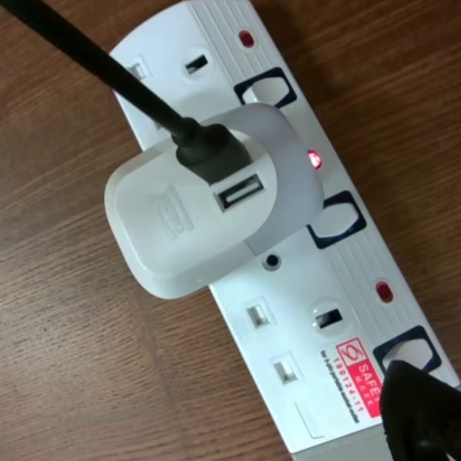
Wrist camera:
[request] Follow the gripper's pointing line: does it get within 0.025 m of the power strip? Answer yes or no.
[reply] No.
[request] From this vantage point, how far off is the power strip (m)?
[reply] ~0.152 m.
